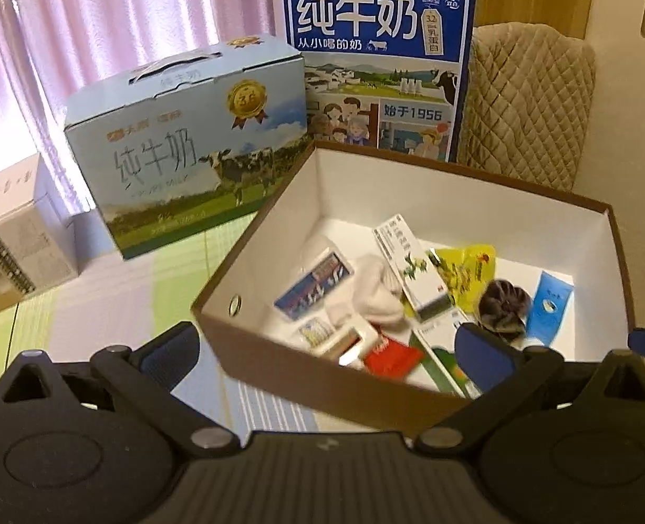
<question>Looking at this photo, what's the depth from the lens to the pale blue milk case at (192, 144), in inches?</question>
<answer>16 in, roughly.</answer>
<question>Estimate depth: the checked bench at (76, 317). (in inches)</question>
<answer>Somewhere near 16 in.</answer>
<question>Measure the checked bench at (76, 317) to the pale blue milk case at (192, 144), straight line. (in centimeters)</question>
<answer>I get 26 cm.</answer>
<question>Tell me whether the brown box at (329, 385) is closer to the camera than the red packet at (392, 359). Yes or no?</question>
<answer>yes</answer>
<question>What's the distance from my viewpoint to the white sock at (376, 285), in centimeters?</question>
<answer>It's about 36 cm away.</answer>
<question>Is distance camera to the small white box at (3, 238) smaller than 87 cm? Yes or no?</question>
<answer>yes</answer>
